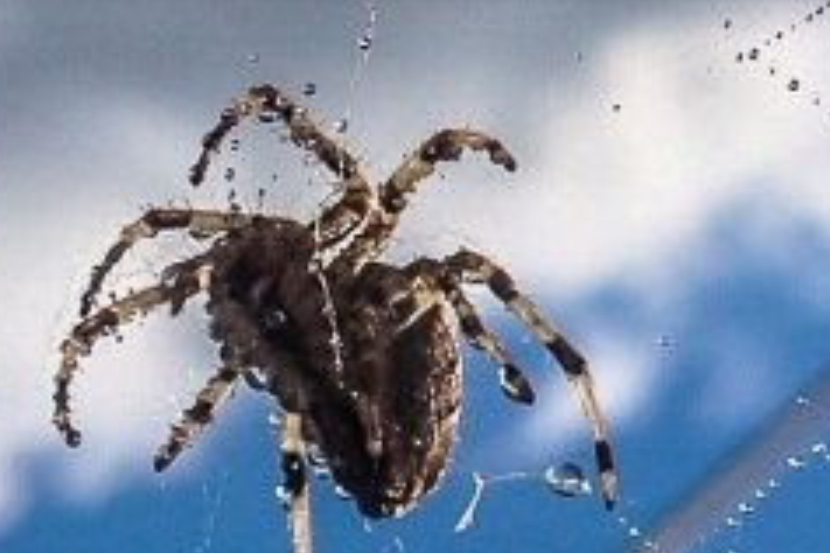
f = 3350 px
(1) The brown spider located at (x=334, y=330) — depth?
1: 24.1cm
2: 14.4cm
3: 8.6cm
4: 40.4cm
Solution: 2
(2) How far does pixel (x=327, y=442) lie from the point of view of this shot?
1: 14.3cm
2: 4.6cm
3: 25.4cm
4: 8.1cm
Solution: 1
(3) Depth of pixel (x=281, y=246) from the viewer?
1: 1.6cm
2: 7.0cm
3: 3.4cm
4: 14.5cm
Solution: 4
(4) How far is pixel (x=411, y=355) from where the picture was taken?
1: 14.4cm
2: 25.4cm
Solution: 1
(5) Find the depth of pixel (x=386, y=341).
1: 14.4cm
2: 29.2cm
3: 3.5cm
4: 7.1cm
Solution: 1
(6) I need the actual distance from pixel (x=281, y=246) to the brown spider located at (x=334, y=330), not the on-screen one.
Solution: 0.4cm
